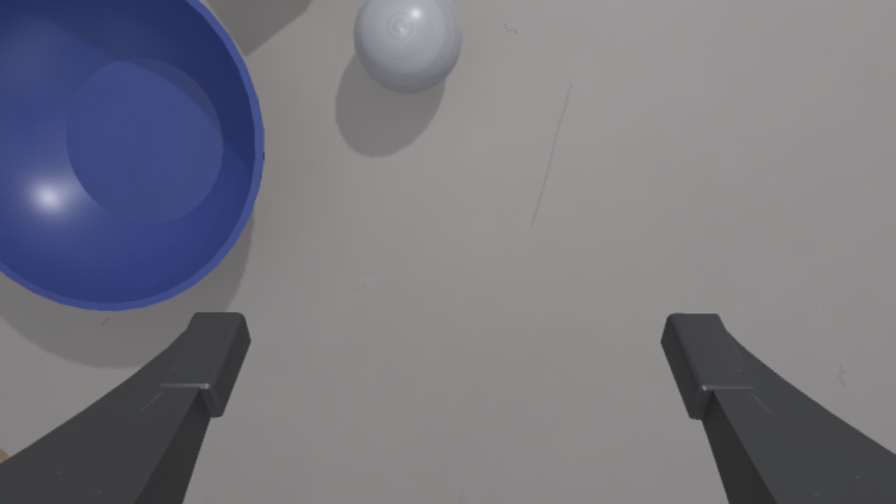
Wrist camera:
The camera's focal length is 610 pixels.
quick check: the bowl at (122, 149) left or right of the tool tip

Going by the photo, left.

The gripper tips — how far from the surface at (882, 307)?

My estimate: 21.8 cm.

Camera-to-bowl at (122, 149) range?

Looks like 25.3 cm.

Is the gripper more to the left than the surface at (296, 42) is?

no

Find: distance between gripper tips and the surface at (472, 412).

roughly 16.3 cm

